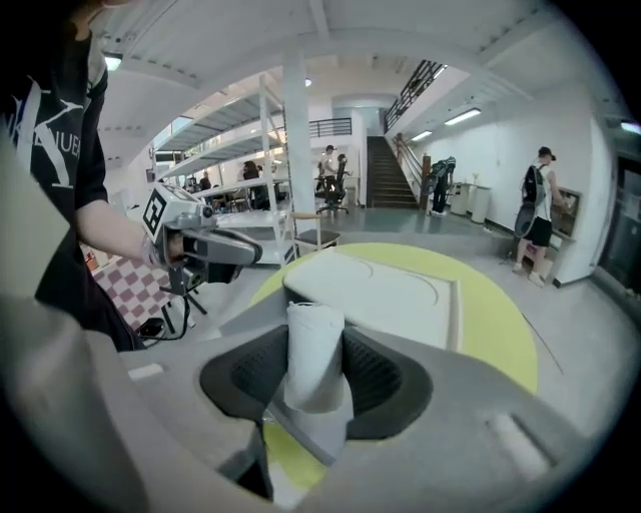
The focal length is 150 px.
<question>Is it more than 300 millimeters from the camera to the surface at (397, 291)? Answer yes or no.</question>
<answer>no</answer>
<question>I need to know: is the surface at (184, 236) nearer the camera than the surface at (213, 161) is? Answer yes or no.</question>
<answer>yes</answer>
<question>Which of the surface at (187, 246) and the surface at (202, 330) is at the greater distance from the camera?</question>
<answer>The surface at (202, 330), by depth.</answer>
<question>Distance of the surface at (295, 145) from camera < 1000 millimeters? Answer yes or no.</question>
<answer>no</answer>
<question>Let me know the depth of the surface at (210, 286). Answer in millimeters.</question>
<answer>I'd say 1560 millimeters.</answer>
